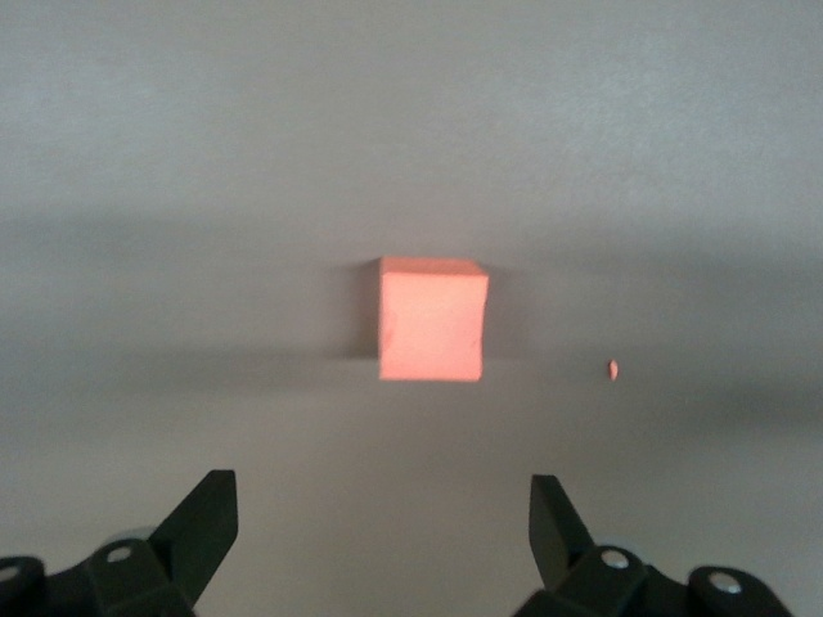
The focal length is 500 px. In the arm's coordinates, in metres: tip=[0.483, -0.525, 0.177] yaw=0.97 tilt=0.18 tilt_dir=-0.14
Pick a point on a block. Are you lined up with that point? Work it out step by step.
Block: pixel (432, 319)
Spot straight below the gripper: (379, 374)
Gap right in the picture ≈ 0.030 m
Gap up in the picture ≈ 0.031 m
Picture right, in the arm's axes = (cos(yaw), sin(yaw)) = (cos(0.97), sin(0.97)) = (0.565, 0.825)
Picture up, in the arm's axes = (-sin(yaw), cos(yaw)) = (-0.825, 0.565)
Move = gap right × picture right + gap up × picture up = 0.030 × (0.565, 0.825) + 0.031 × (-0.825, 0.565) = (-0.009, 0.042) m
Target = tip + move = (0.483, -0.525) + (-0.009, 0.042) = (0.474, -0.483) m
Distance to move = √((-0.009)² + 0.042²) = 0.043 m
Lined up (within 0.02 m)? 0.043 ≥ 0.02, so no
